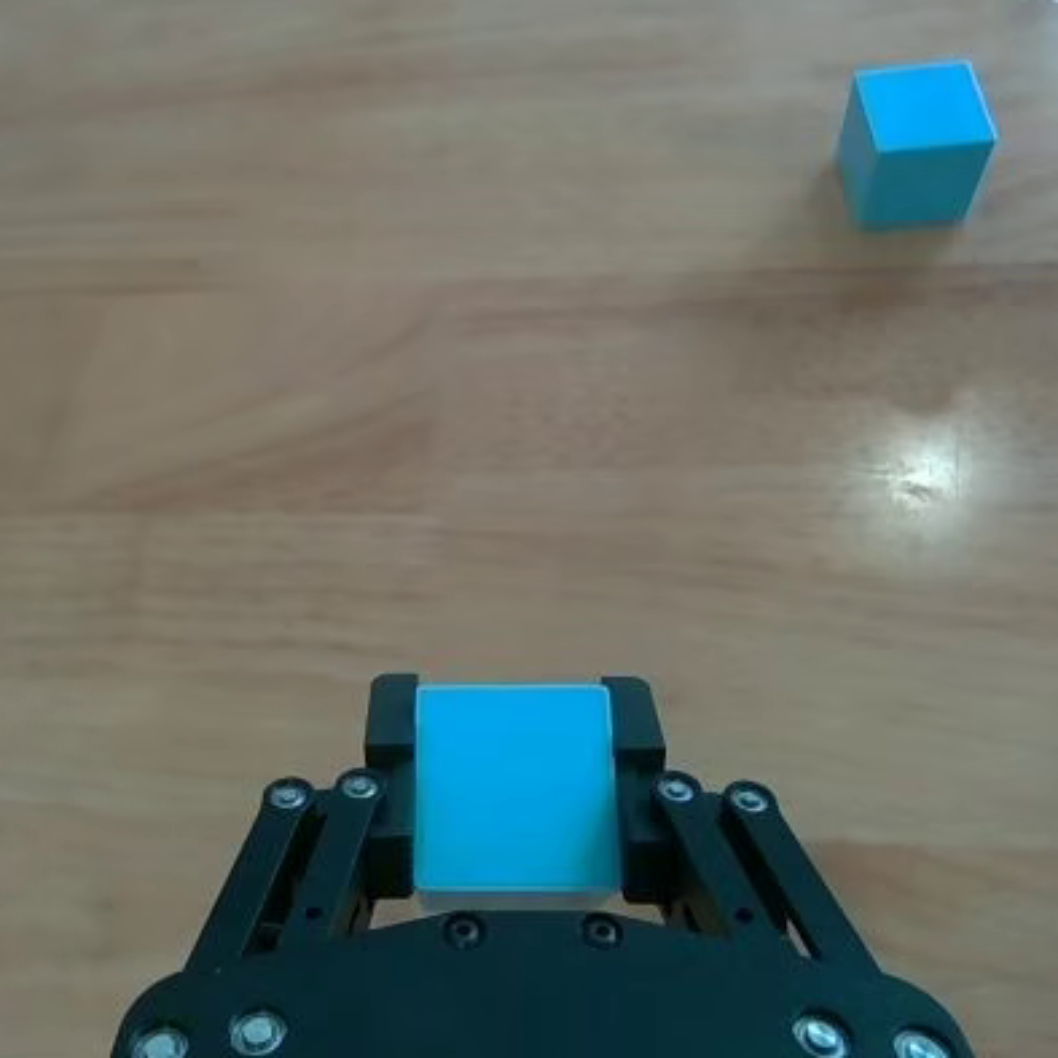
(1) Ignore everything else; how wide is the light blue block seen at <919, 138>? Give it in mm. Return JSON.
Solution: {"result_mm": 41}
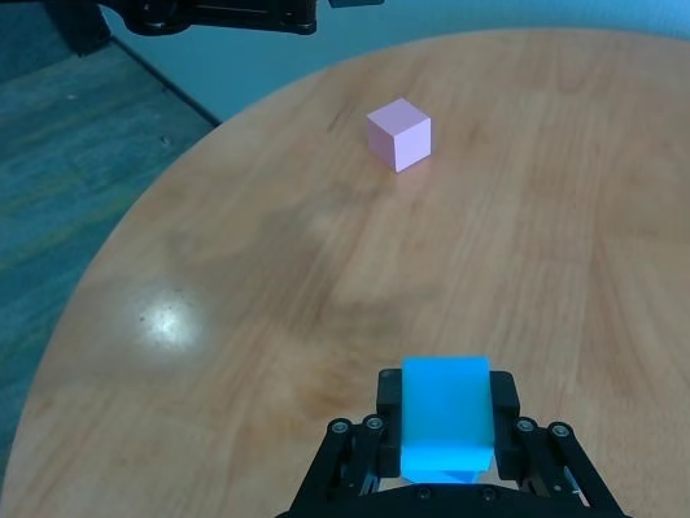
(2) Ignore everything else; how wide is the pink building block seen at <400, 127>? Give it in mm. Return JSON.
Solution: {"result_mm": 46}
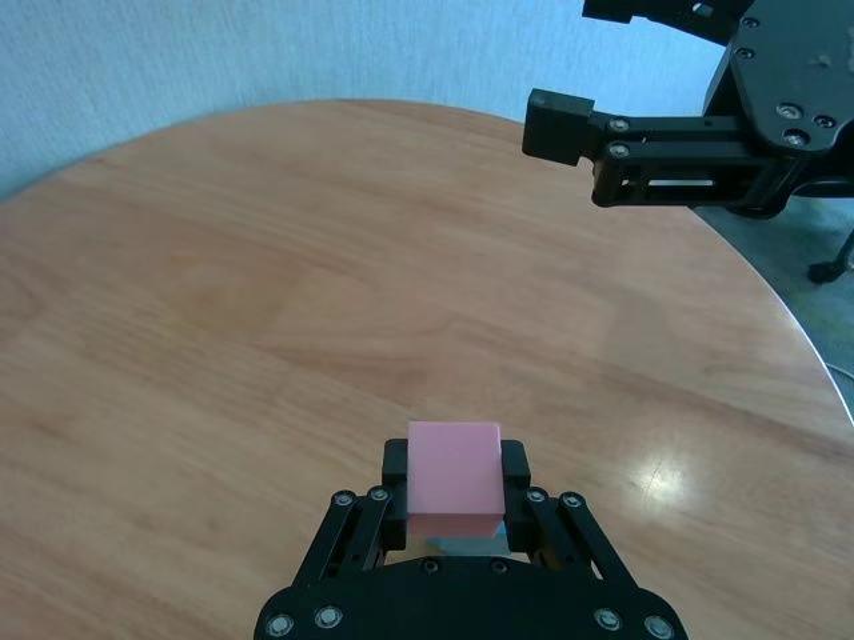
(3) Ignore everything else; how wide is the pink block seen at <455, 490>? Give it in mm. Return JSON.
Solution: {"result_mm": 28}
